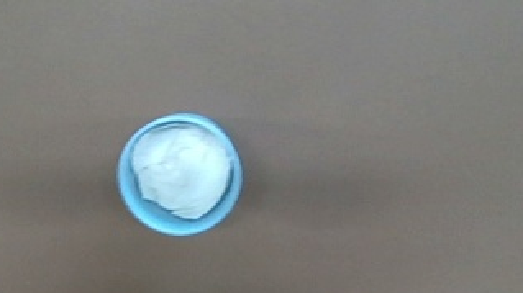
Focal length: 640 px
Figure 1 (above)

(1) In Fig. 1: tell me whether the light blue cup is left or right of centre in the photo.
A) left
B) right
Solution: A)
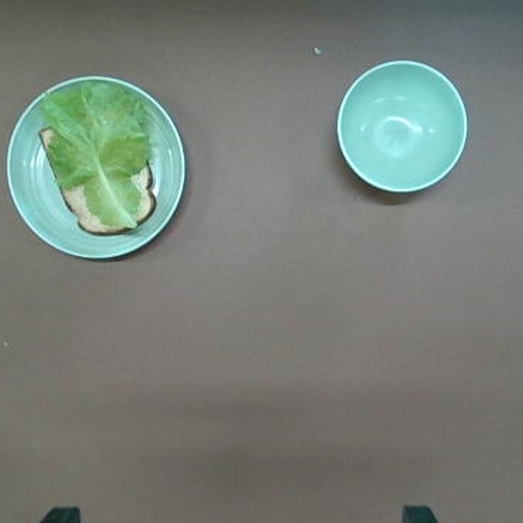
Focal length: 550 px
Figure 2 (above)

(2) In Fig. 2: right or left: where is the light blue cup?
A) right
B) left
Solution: A)
